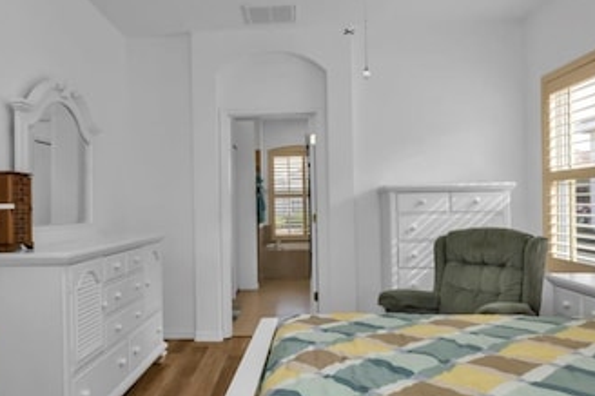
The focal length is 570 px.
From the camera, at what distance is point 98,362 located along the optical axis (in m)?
2.88

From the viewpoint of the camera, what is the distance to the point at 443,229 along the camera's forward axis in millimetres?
4588

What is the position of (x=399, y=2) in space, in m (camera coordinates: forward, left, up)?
(4.48, -0.76, 1.48)

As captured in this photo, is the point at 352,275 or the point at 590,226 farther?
the point at 352,275

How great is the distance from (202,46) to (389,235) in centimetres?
226

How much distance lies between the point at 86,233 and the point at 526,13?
3921 mm

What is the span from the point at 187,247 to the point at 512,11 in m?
3.31

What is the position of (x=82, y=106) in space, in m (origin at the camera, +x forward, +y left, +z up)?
(3.83, 1.51, 0.64)

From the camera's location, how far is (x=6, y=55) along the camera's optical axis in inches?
112

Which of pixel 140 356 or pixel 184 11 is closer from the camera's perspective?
pixel 140 356

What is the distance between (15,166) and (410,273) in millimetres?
3044

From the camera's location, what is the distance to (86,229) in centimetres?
390

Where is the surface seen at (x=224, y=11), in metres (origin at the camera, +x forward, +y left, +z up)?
(4.44, 0.59, 1.45)

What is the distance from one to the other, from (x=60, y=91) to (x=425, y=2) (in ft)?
9.14

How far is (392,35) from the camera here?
16.6 ft

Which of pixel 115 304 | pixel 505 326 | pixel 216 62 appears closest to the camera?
pixel 505 326

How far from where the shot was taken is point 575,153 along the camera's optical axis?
169 inches

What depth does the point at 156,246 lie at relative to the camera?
164 inches

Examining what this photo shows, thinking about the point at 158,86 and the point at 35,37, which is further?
the point at 158,86

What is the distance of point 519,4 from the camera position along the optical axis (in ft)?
15.3

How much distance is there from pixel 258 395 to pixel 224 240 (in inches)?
125

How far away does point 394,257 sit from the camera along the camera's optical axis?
4.61 meters

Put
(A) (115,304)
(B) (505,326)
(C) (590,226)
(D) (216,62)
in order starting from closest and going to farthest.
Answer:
(B) (505,326), (A) (115,304), (C) (590,226), (D) (216,62)
